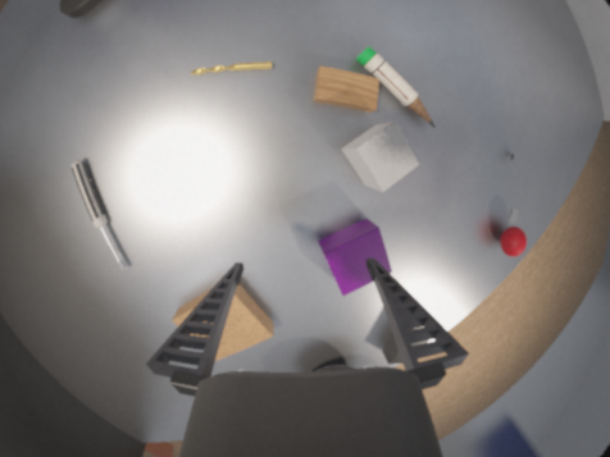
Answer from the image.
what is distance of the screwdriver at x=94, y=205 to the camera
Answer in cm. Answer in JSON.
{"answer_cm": 16.8}
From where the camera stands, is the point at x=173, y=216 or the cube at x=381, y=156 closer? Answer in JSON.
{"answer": "cube at x=381, y=156"}
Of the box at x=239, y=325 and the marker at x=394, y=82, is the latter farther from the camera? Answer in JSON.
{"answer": false}
